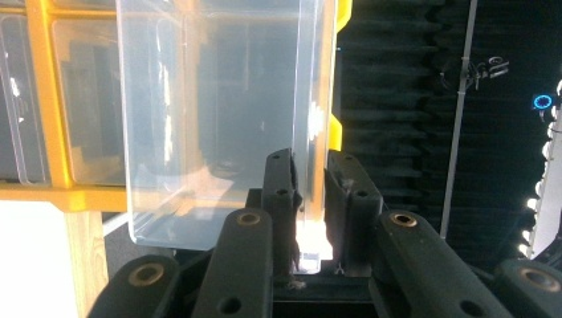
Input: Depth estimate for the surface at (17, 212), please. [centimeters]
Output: approximately 30 cm
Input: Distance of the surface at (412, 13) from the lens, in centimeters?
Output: approximately 204 cm
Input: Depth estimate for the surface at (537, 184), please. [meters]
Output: approximately 2.24 m
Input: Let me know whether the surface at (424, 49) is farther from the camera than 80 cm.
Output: yep
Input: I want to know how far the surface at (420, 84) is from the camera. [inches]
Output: approximately 83 in
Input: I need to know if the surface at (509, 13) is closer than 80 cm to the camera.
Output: nope
